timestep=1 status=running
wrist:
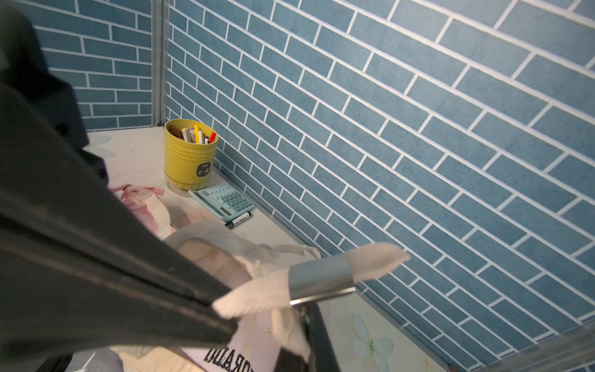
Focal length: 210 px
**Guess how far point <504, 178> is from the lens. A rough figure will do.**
37 cm.

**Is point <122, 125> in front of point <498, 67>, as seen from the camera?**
No.

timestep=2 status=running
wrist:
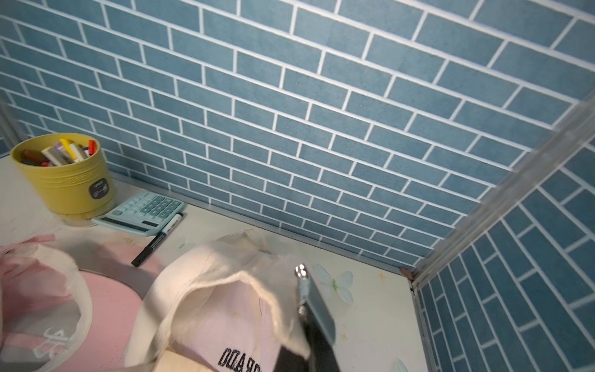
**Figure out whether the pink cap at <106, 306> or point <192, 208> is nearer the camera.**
The pink cap at <106, 306>.

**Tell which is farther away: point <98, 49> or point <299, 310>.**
Point <98, 49>.

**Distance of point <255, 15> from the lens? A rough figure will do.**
35 cm.

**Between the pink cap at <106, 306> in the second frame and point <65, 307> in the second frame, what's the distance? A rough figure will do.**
7 cm.

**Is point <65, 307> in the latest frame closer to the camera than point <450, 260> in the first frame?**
Yes.

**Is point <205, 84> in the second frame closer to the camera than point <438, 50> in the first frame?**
No.

